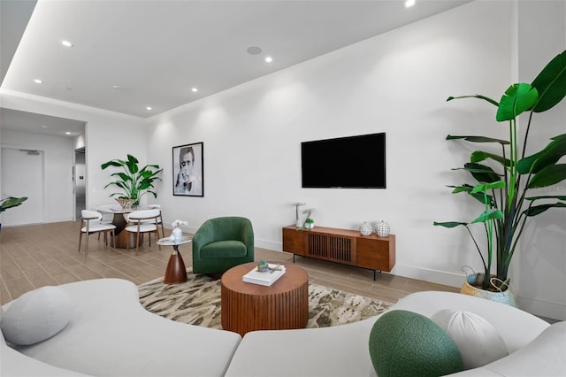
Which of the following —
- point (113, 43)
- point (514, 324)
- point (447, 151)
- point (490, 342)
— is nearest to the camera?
point (490, 342)

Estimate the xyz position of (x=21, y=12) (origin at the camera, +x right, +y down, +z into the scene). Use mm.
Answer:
(-2885, -1938, 2598)

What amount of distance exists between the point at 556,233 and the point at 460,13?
256 centimetres

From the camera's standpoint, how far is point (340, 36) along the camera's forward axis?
3316 millimetres

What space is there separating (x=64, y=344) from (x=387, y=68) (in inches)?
160

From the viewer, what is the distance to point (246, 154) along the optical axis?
15.7 ft

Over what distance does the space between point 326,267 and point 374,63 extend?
3.04 m

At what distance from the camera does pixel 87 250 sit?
14.0ft

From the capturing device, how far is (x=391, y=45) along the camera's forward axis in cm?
321

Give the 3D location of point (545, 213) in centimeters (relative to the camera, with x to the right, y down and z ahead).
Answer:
(248, 24, 222)

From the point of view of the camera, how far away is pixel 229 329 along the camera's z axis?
1.91 meters

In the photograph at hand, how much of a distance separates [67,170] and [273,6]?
9.14 meters

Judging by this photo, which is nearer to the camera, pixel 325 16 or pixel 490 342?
pixel 490 342

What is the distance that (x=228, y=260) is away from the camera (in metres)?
2.99

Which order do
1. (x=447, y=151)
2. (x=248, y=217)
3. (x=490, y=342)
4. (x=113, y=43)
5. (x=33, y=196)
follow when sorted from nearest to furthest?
1. (x=490, y=342)
2. (x=447, y=151)
3. (x=113, y=43)
4. (x=248, y=217)
5. (x=33, y=196)

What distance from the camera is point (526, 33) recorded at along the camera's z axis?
2266mm

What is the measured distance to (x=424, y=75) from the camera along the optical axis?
2.98m

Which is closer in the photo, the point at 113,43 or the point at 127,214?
the point at 113,43

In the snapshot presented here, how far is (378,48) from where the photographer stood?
3.30 meters

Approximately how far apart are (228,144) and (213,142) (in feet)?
1.68

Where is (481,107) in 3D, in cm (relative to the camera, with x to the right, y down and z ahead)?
(225, -92, 267)

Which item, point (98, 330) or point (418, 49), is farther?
point (418, 49)

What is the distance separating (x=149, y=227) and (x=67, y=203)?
5968mm
